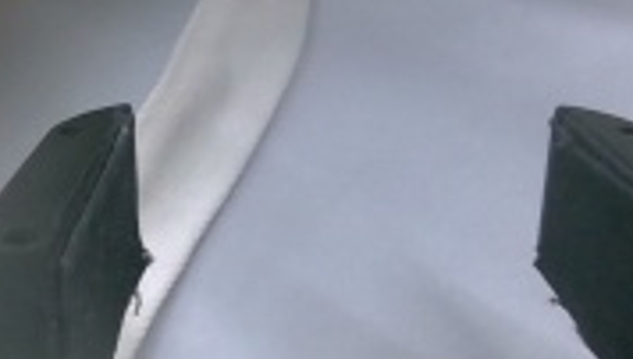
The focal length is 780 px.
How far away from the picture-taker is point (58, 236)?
68mm

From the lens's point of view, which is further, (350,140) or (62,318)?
(350,140)

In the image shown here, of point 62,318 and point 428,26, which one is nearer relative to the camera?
point 62,318

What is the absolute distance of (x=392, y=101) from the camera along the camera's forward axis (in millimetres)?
160

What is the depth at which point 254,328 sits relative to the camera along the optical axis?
0.138 meters

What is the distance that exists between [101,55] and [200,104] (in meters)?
0.032

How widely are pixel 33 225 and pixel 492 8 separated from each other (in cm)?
13.0

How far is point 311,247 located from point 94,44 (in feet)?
0.232

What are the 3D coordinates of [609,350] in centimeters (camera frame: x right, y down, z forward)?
(3.1, 1.8, 8.5)

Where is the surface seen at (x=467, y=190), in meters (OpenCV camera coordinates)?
(0.029, 0.002, 0.151)

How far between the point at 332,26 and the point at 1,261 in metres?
0.117

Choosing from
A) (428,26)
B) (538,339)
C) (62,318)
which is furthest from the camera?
(428,26)

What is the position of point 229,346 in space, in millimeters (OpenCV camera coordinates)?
(-15, 29, 136)

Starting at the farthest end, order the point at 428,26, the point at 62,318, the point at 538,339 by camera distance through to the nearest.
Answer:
the point at 428,26
the point at 538,339
the point at 62,318

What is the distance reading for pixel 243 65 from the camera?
0.163 meters

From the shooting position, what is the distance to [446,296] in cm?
14.0

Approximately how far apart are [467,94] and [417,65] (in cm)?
1.2

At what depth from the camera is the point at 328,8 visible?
173 mm

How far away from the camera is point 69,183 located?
76 millimetres

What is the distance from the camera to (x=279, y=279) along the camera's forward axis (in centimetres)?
14.3

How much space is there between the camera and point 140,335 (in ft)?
0.453
